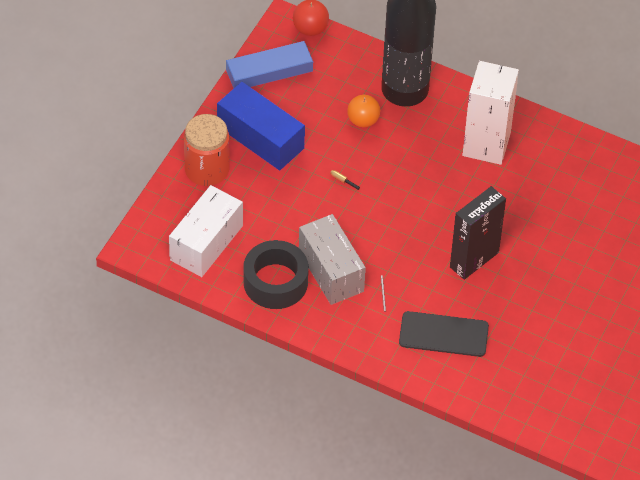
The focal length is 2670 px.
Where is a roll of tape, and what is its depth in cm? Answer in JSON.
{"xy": [275, 257], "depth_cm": 467.7}
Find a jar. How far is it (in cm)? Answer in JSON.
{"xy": [206, 150], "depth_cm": 470.3}
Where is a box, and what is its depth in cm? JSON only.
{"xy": [477, 232], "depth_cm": 459.1}
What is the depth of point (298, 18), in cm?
495.8
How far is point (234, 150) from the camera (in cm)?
483.8
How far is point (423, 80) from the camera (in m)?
4.861
